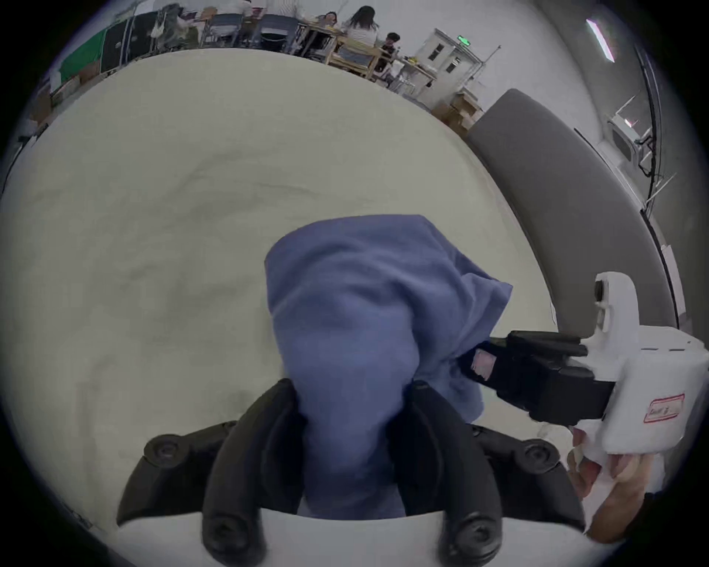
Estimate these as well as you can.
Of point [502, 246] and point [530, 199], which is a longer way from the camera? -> point [530, 199]
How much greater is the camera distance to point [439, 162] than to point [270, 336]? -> about 0.315 metres
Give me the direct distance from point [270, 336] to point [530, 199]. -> about 1.023 metres
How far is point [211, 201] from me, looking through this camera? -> about 0.159 metres
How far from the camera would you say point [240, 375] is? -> about 0.124 metres
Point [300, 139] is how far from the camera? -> about 0.251 metres
